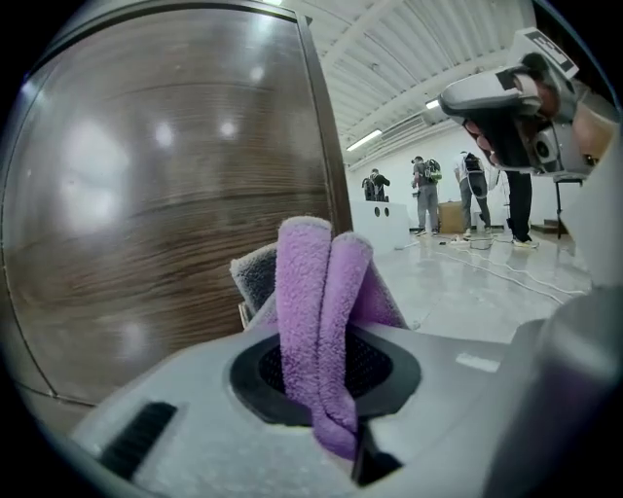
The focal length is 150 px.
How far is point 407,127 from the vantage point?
2.650 metres

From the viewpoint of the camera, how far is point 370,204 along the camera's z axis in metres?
1.416

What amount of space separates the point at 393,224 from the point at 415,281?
1.087 metres

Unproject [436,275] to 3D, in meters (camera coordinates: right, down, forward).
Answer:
(0.747, 0.172, 0.756)

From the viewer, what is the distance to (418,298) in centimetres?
58.6

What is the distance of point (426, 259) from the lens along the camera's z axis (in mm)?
1101

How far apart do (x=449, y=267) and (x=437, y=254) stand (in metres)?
0.436

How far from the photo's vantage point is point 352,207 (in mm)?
1284

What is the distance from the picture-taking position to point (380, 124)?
9.683 feet

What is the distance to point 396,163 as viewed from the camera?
12.358ft

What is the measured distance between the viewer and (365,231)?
1.390 metres

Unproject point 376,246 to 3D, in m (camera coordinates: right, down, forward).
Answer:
(0.635, -0.017, 1.489)

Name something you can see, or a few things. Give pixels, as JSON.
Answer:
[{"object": "purple cloth", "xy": [311, 293]}]

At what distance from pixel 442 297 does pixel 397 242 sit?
1.315m
